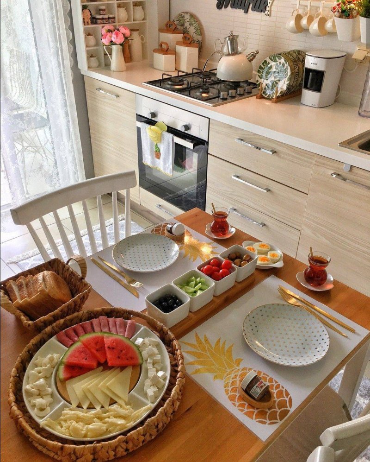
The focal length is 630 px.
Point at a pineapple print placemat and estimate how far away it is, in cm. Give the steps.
Location: (237, 359)
Edge pixels: (184, 356), (336, 364)
Size in the image = sqrt((336 - 184)^2 + (364 - 356)^2) = 152 px
Physical size: about 34.3 cm
Depth = focal length * physical size / size in the image = 630 * 34.3 / 152 = 142.2 cm
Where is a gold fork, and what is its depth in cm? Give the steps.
Location: (310, 311)
Edge pixels: (277, 290), (347, 337)
Size in the image = sqrt((347 - 277)^2 + (337 - 290)^2) = 84 px
Physical size: about 21.0 cm
Depth = focal length * physical size / size in the image = 630 * 21.0 / 84 = 157.5 cm
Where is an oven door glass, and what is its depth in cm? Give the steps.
Location: (182, 174)
Edge pixels: (152, 121), (190, 209)
Size in the image = sqrt((190 - 152)^2 + (209 - 121)^2) = 96 px
Physical size: about 42.5 cm
Depth = focal length * physical size / size in the image = 630 * 42.5 / 96 = 278.9 cm
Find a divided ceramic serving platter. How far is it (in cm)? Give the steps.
Location: (133, 394)
Edge pixels: (23, 396), (169, 374)
Size in the image = sqrt((169 - 23)^2 + (396 - 374)^2) = 148 px
Physical size: about 30.5 cm
Depth = focal length * physical size / size in the image = 630 * 30.5 / 148 = 129.8 cm
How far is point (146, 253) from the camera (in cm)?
172.7
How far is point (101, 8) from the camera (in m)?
2.974
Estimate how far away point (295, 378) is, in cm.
138.2
